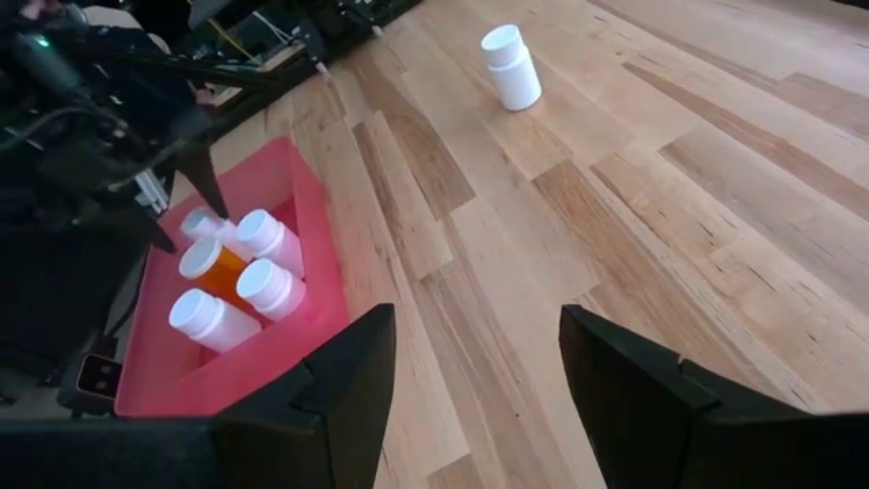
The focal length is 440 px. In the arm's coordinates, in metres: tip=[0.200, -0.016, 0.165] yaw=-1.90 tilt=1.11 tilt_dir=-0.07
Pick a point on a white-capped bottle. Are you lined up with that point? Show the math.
White-capped bottle: at (204, 224)
Where the gripper would land if it went straight down: (615, 471)
Offset right in the image ≈ -0.317 m
Offset up in the image ≈ 0.233 m
Image right, in the arm's axes = (cos(yaw), sin(yaw)) = (cos(-1.90), sin(-1.90)) = (-0.323, -0.946)
Image up, in the arm's axes = (-sin(yaw), cos(yaw)) = (0.946, -0.323)
Move = offset right · image right + offset up · image up = -0.317 · (-0.323, -0.946) + 0.233 · (0.946, -0.323) = (0.323, 0.225) m
Target = tip + move = (0.200, -0.016) + (0.323, 0.225) = (0.523, 0.209) m
Length of the move = √(0.323² + 0.225²) = 0.394 m
Lined up (within 0.02 m)? 0.394 ≥ 0.02, so no
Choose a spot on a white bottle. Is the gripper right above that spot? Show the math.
White bottle: at (215, 325)
Where the gripper would land if it went straight down: (615, 471)
Offset right in the image ≈ -0.284 m
Offset up in the image ≈ 0.127 m
Image right, in the arm's axes = (cos(yaw), sin(yaw)) = (cos(-1.90), sin(-1.90)) = (-0.323, -0.946)
Image up, in the arm's axes = (-sin(yaw), cos(yaw)) = (0.946, -0.323)
Move = offset right · image right + offset up · image up = -0.284 · (-0.323, -0.946) + 0.127 · (0.946, -0.323) = (0.212, 0.228) m
Target = tip + move = (0.200, -0.016) + (0.212, 0.228) = (0.412, 0.212) m
Length of the move = √(0.212² + 0.228²) = 0.311 m
Lined up (within 0.02 m)? 0.311 ≥ 0.02, so no
